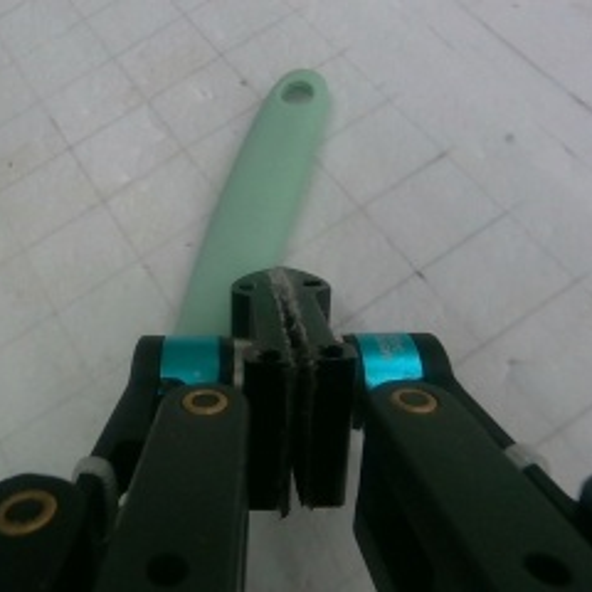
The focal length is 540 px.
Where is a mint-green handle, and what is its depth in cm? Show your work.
Position in the image: (257, 210)
Opposite edges: (221, 192), (295, 220)
Size in the image = sqrt((295 - 221)**2 + (220 - 192)**2) = 79 px
Real size ~ 1.7 cm
Distance from the camera = focal length * real size / size in the image = 540 * 1.7 / 79 = 11.6 cm
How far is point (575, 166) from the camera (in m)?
0.12
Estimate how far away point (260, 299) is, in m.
0.09
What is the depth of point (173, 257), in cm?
12.4
